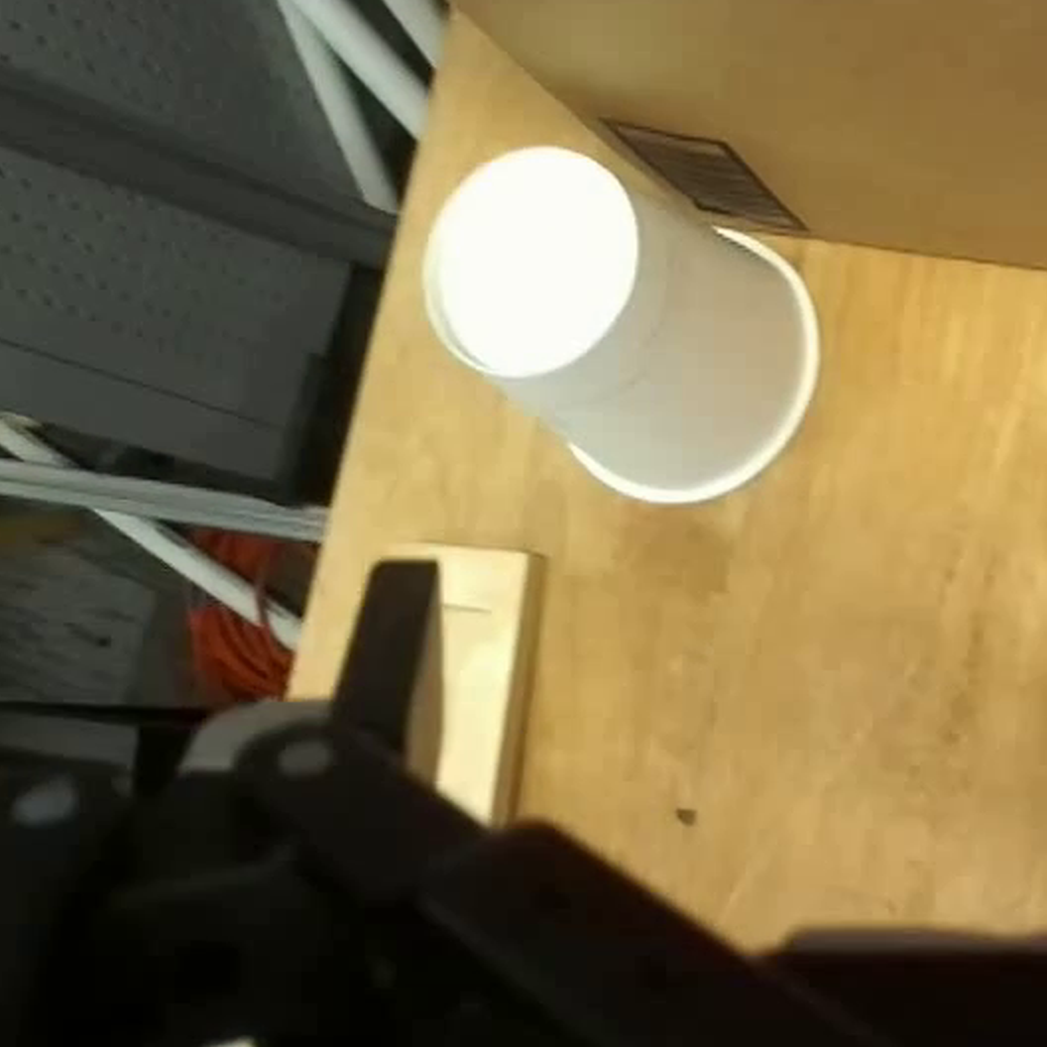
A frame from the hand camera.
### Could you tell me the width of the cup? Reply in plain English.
Around 6.7cm across.

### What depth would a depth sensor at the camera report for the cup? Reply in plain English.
That's 34.7cm.

